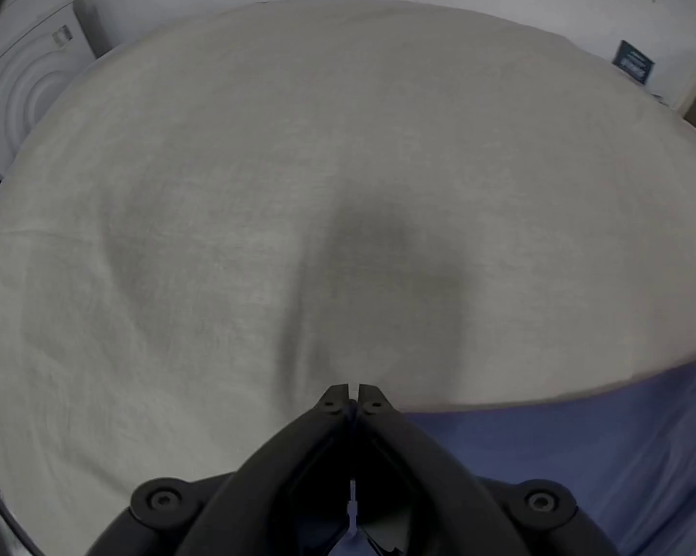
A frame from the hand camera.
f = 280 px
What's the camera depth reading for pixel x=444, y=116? 7.6 inches.
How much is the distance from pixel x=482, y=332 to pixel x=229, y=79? 13.2 inches.
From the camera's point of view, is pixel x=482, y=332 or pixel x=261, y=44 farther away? Pixel x=261, y=44.
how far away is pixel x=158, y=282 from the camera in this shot 5.7 inches.
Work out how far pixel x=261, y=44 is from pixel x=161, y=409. 16.7 inches.
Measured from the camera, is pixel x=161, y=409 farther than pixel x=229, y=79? No.
